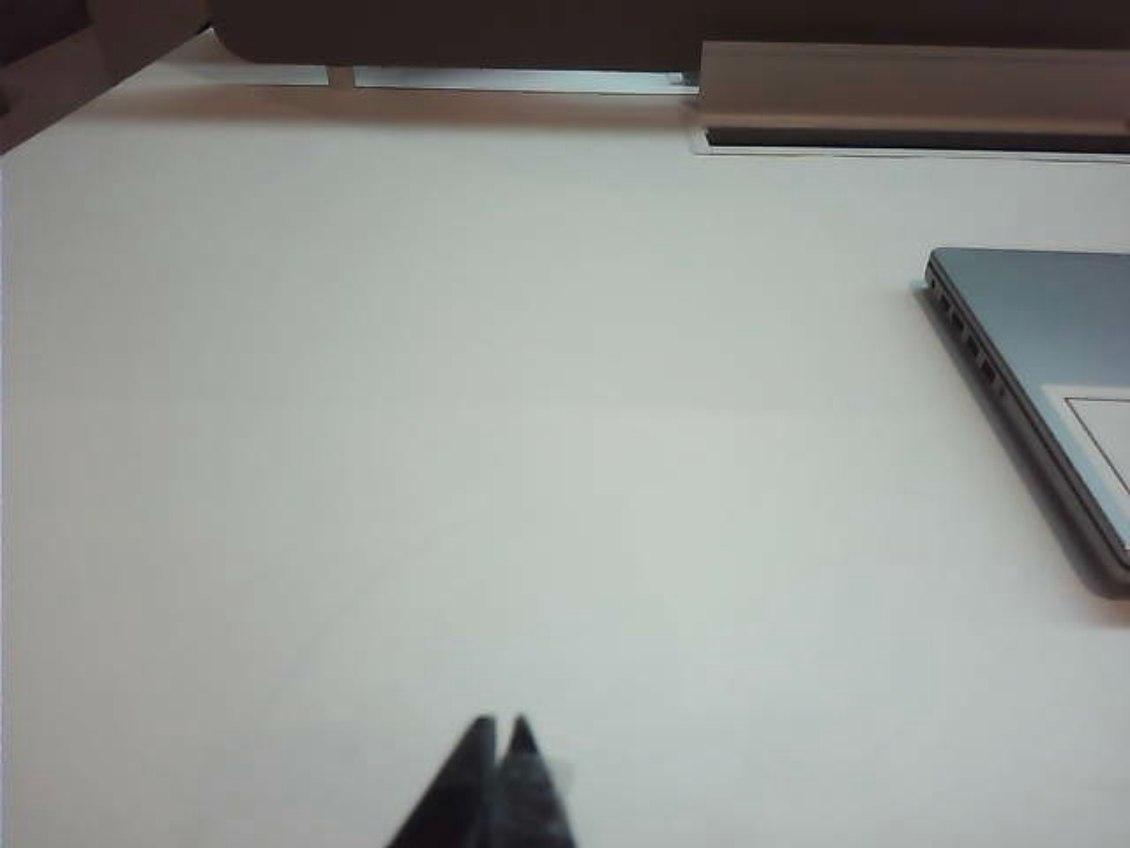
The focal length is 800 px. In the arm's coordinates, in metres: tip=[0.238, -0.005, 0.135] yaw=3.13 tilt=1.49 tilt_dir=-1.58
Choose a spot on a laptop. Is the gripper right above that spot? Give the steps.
Laptop: pixel (1060, 355)
Where the gripper would land: below the picture
Offset right in the picture ≈ 0.217 m
Offset up in the picture ≈ 0.256 m
Picture right, in the arm's axes = (cos(yaw), sin(yaw)) = (cos(3.13), sin(3.13)) = (-1.000, 0.012)
Picture up, in the arm's axes = (-sin(yaw), cos(yaw)) = (-0.012, -1.000)
Move = offset right × picture right + offset up × picture up = 0.217 × (-1.000, 0.012) + 0.256 × (-0.012, -1.000) = (-0.220, -0.253) m
Goal = tip + move = (0.238, -0.005) + (-0.220, -0.253) = (0.018, -0.258) m
Length of the move = √((-0.220)² + (-0.253)²) = 0.335 m
Lined up (within 0.02 m)? 0.335 ≥ 0.02, so no
